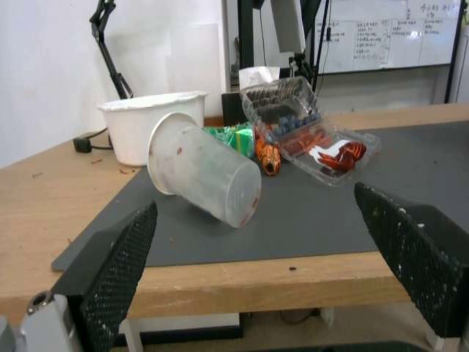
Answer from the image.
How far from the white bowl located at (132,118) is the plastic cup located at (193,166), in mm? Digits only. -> 221
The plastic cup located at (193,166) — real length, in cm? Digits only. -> 15.2
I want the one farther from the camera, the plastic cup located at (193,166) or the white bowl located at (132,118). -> white bowl
